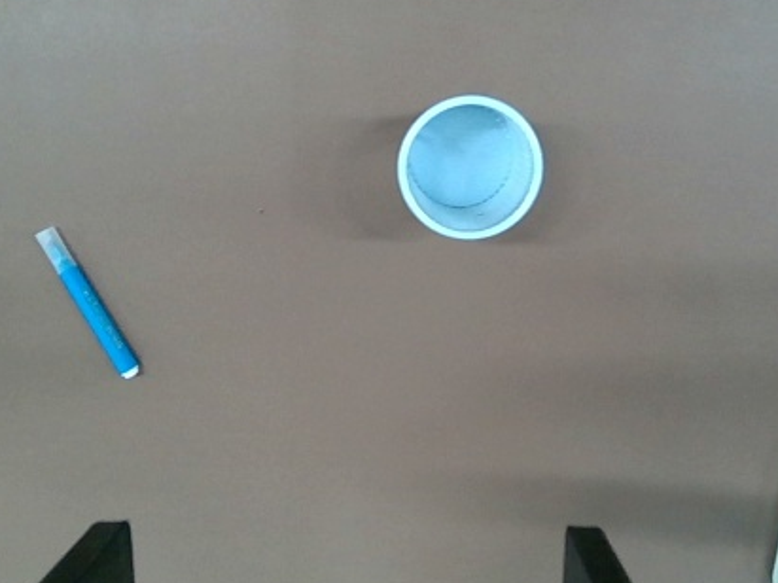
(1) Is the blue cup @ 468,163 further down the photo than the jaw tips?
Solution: No.
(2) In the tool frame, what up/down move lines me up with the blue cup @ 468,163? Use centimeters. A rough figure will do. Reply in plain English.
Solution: For the arm to point straight at the blue cup @ 468,163, its up/down shift in the gripper's own frame is 10 centimeters up.
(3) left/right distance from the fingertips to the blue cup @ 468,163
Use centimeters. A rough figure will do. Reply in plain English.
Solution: The off-center distance of the blue cup @ 468,163 from the gripper centerline is 6 centimeters right.
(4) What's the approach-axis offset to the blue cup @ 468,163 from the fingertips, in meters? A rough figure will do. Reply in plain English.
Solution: Ignoring sideways offset, the blue cup @ 468,163 is ahead of the fingertips along the gripper's pointing direction by 0.40 meters.
